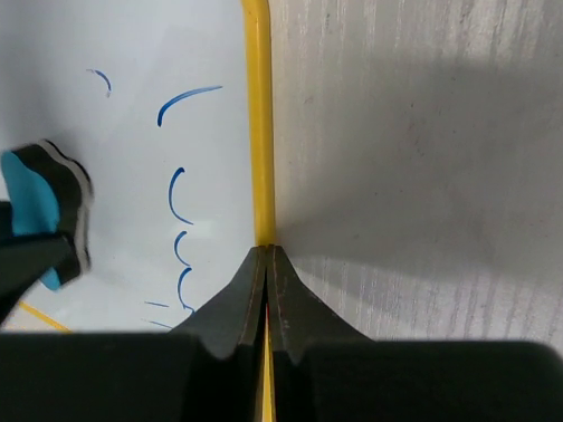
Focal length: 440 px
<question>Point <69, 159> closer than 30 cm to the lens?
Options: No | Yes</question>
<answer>Yes</answer>
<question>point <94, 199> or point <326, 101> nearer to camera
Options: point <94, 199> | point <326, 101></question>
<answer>point <326, 101></answer>
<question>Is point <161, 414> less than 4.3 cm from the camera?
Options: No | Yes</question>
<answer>Yes</answer>
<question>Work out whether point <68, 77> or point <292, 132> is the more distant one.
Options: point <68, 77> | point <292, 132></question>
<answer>point <68, 77></answer>
